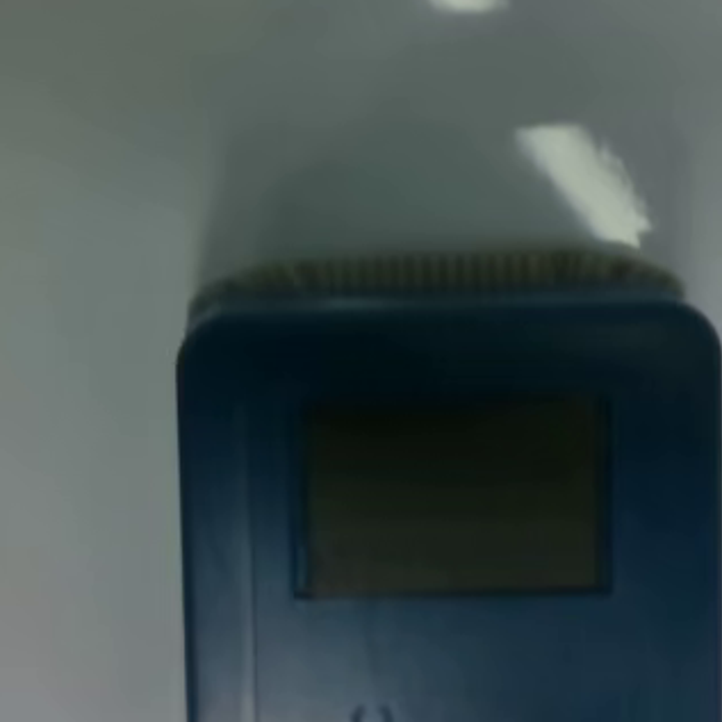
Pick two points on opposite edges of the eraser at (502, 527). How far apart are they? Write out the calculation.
Real size: about 5.1 cm
Edge pixels: (185, 527), (720, 527)
Apparent size = 720 - 185 = 535 px
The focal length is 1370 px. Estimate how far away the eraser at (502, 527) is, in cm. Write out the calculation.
Distance from the camera = focal length * real size / apparent size = 1370 * 5.1 / 535 = 13.1 cm
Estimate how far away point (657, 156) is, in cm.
14.9
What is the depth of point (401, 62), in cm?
14.9
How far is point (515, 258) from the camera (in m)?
0.150
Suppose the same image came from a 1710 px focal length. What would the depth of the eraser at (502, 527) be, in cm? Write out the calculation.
Distance from the camera = focal length * real size / apparent size = 1710 * 5.1 / 535 = 16.3 cm
